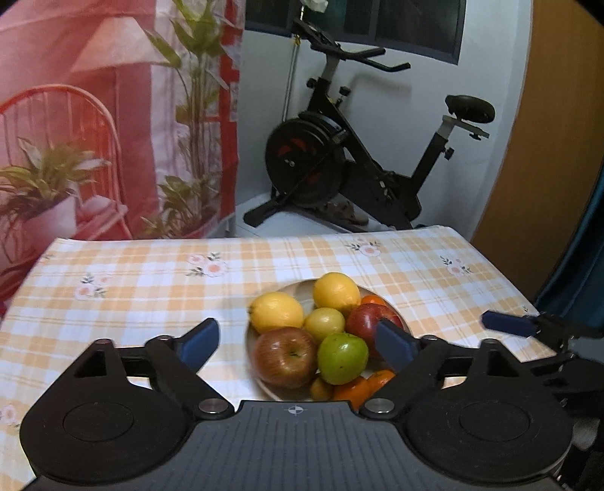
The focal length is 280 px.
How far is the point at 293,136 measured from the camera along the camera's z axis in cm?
129.7

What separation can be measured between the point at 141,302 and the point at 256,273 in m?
0.173

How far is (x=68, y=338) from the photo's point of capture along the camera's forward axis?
0.265m

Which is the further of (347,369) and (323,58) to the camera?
(323,58)

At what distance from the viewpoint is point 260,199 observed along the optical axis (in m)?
1.641

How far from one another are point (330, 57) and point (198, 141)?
726mm

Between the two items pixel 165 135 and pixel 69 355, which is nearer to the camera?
pixel 69 355

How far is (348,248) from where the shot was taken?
49.0 cm

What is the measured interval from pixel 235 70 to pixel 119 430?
0.999 metres

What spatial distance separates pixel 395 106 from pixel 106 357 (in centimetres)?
148.2

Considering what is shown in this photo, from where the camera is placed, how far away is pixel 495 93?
87.9 cm

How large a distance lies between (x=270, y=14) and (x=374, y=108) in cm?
86.9

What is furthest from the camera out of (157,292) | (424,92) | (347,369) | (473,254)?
(424,92)

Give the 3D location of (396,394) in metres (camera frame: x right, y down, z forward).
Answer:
(0.026, 0.036, 0.064)

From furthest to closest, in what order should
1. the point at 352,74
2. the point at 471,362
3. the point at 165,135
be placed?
1. the point at 352,74
2. the point at 165,135
3. the point at 471,362

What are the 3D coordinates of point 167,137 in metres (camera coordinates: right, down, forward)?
(-0.349, -0.322, 0.661)

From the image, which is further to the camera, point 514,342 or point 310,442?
point 514,342

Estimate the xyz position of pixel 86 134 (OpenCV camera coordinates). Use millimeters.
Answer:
(-437, -254, 427)

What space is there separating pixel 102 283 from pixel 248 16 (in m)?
1.544

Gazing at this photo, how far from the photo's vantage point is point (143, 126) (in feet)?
1.873

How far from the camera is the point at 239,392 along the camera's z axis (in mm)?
262

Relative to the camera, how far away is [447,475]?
35 millimetres

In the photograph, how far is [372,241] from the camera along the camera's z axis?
0.517 meters
